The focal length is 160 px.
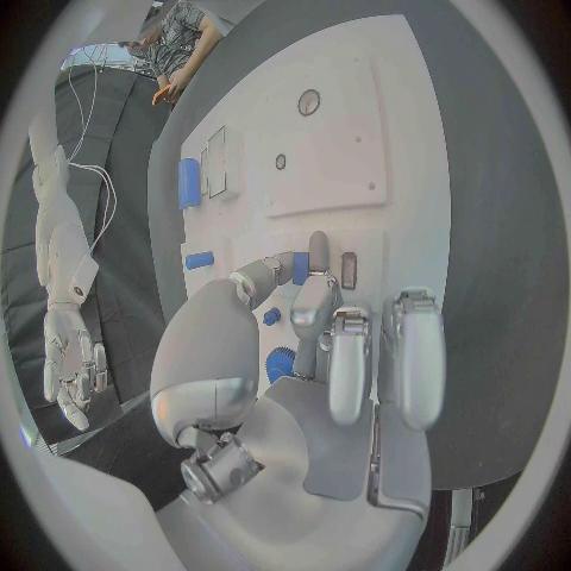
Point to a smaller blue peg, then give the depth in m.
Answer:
[199, 261], 0.197 m

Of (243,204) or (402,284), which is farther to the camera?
(243,204)

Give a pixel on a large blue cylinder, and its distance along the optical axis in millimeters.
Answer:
(189, 181), 206 millimeters

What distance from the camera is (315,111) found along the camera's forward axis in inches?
4.26

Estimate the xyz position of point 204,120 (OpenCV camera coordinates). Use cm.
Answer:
(-14.5, -23.0, 20.0)

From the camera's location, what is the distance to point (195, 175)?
0.689ft

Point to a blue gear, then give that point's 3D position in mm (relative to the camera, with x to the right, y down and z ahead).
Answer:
(281,363), at (-8, 71, 180)

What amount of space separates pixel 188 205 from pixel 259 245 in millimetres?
159

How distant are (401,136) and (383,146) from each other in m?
0.02

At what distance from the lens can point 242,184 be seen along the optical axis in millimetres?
173

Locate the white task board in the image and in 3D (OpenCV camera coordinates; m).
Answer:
(333,132), at (0.037, -0.100, 0.105)

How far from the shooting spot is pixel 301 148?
0.12 metres

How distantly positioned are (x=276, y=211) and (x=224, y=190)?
72mm

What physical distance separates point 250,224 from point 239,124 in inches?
4.30

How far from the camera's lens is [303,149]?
122mm

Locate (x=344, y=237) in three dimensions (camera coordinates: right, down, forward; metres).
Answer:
(0.044, -0.031, 0.121)

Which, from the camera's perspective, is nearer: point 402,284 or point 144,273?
point 402,284

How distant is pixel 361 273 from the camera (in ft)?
0.39

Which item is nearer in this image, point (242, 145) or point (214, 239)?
point (242, 145)

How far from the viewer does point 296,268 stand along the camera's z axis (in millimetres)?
128

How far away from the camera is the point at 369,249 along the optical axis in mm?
111
